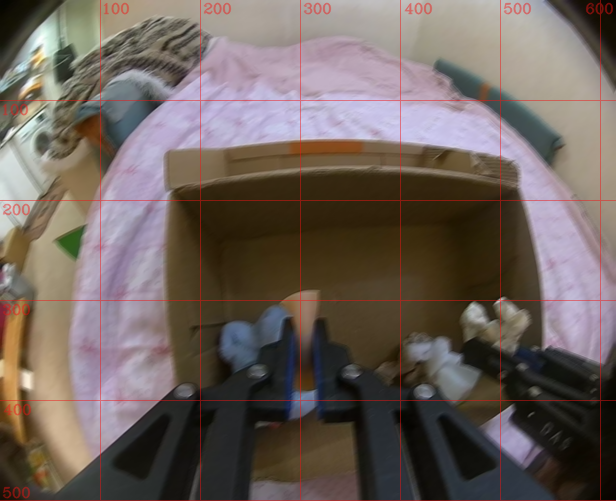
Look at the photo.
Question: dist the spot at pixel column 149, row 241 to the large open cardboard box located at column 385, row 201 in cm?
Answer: approx. 28.4 cm

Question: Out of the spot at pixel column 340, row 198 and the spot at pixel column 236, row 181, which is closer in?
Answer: the spot at pixel column 236, row 181

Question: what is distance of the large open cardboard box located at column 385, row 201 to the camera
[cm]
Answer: approx. 17.4 cm

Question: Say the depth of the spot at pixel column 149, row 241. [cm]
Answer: approx. 26.4 cm

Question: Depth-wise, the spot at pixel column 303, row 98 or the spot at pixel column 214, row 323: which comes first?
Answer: the spot at pixel column 214, row 323

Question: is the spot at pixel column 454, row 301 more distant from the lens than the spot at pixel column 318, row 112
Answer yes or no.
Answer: no

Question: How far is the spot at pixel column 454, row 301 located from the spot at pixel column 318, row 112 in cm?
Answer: approx. 57.6 cm

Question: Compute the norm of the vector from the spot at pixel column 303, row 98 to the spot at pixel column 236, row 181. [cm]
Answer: approx. 71.4 cm

